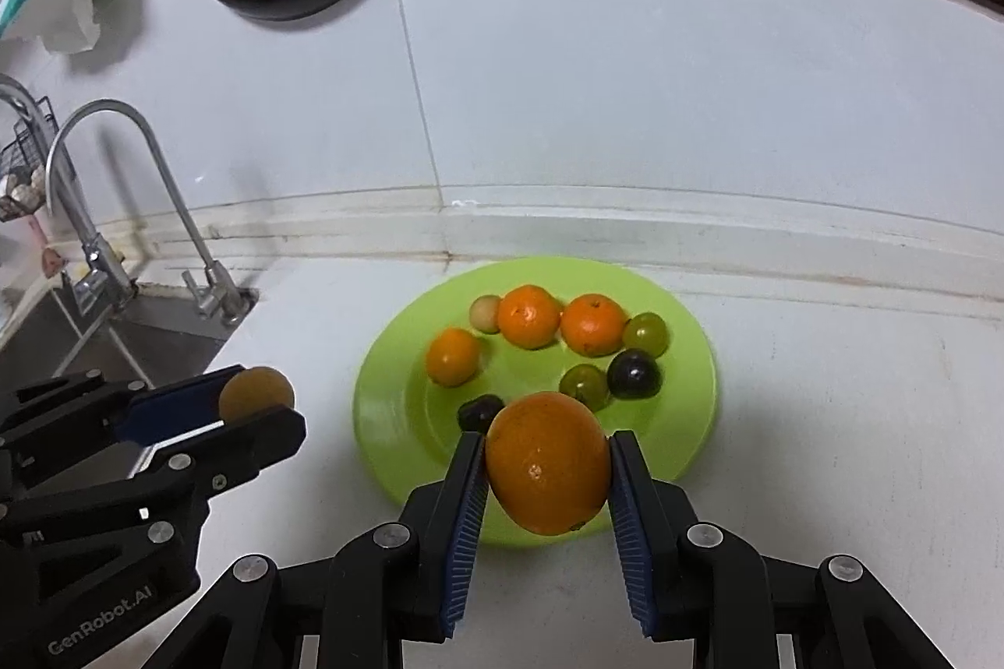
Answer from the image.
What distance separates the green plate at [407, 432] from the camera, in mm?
Roughly 265 mm from the viewpoint.
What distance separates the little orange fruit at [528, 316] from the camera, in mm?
Roughly 296 mm from the viewpoint.
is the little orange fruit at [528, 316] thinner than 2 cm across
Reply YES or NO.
NO
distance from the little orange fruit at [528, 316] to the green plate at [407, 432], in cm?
About 10.1 cm, straight-line.
